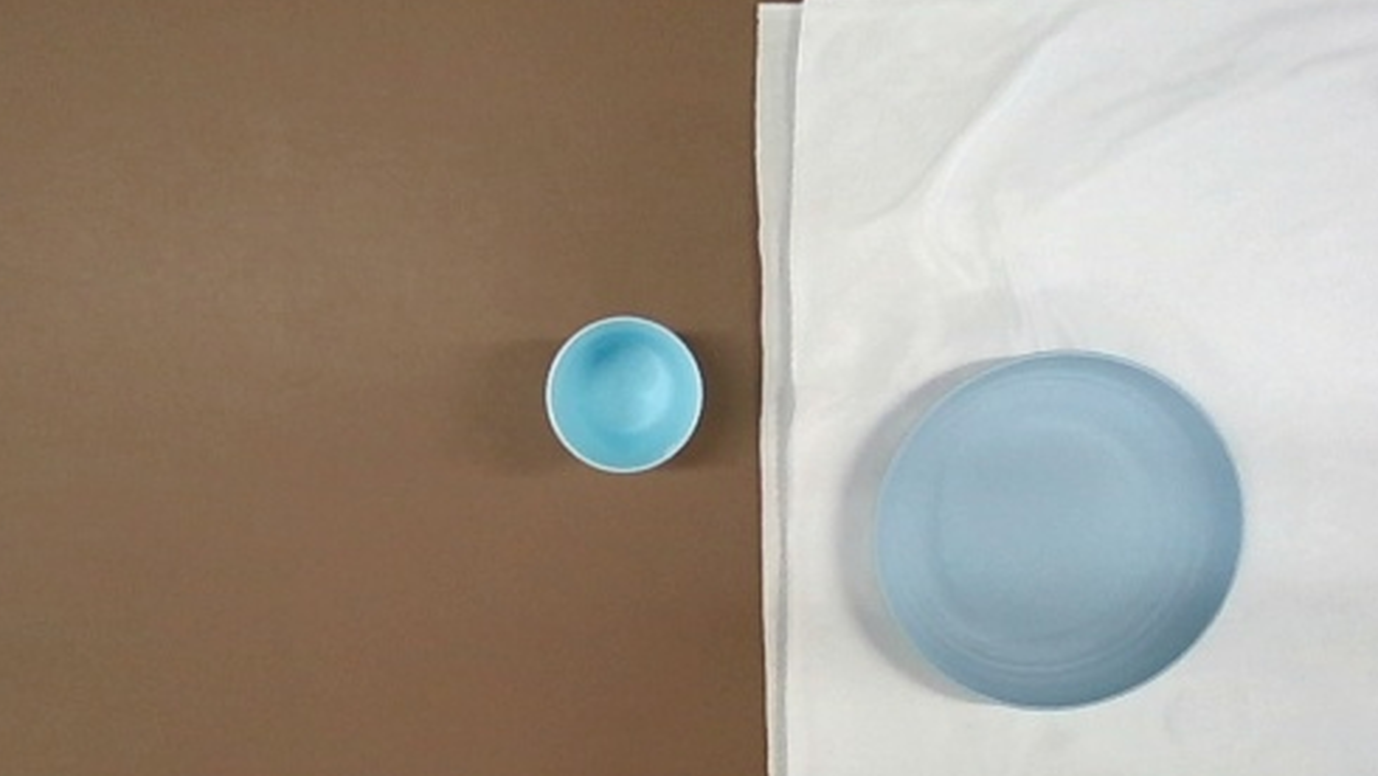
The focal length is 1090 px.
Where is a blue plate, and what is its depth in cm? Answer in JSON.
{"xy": [1064, 529], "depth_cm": 60.4}
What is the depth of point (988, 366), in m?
0.600
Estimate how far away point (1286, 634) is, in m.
0.608
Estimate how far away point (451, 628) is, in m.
0.638
